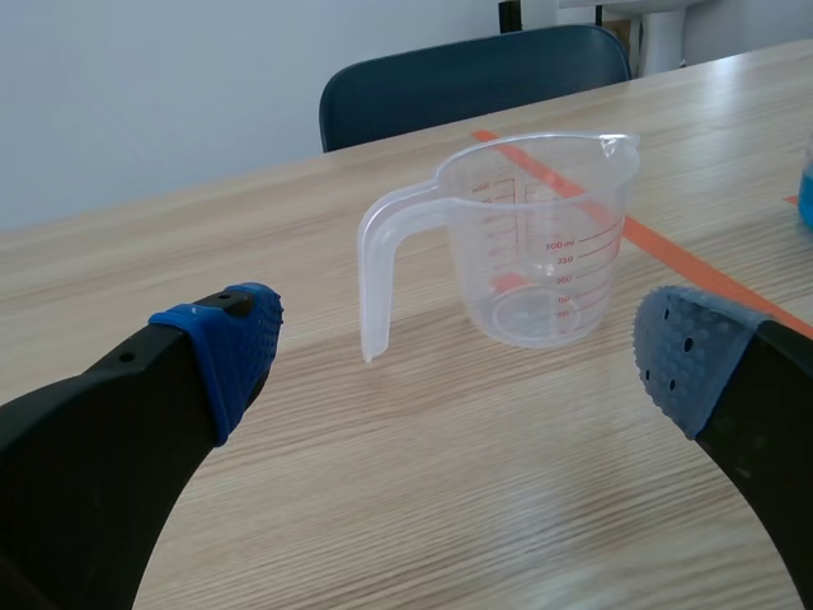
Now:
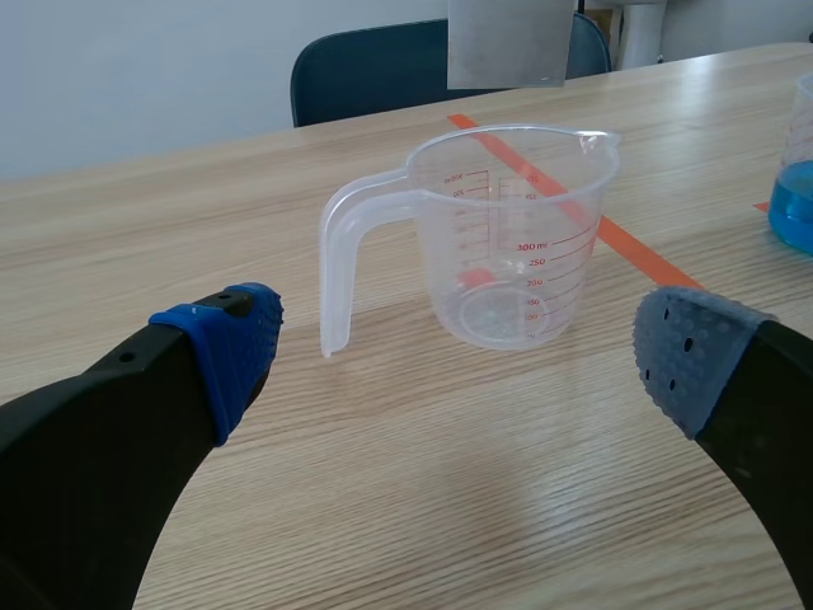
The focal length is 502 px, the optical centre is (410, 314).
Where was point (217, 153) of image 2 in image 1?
[254, 180]
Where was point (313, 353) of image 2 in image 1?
[355, 359]
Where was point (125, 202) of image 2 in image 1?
[171, 231]
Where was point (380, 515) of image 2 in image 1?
[426, 504]
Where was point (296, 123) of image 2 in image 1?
[326, 149]
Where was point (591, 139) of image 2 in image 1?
[611, 141]
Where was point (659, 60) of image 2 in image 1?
[682, 65]
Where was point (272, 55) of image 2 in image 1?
[300, 86]
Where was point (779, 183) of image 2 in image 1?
[806, 176]
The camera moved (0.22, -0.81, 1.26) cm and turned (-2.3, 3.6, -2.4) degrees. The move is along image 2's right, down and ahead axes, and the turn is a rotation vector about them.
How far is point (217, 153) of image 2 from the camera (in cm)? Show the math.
Match in image 1: (254, 180)
Lens distortion: small
With the camera's turn undone = (254, 180) rotated by (2.3, -3.6, 2.4) degrees = (223, 148)
Disparity in x = 223 - 217 = 6 px, too small to triangulate
Estimated depth ≈ 54.9 cm
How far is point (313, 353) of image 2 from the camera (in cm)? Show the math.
Match in image 1: (355, 359)
Lens distortion: small
With the camera's turn undone = (355, 359) rotated by (2.3, -3.6, 2.4) degrees = (322, 336)
Disparity in y = 336 - 353 = -17 px
Pixels from centre = 336 - 314 = 22 px
Depth = (focal length * move down - pixels from centre * move ahead) / disparity = (502 * (-0.81) - 22 * 1.26) / (-17) = (-406.62 - 27.72) / (-17) = -434.34 / (-17) = 25.5 cm
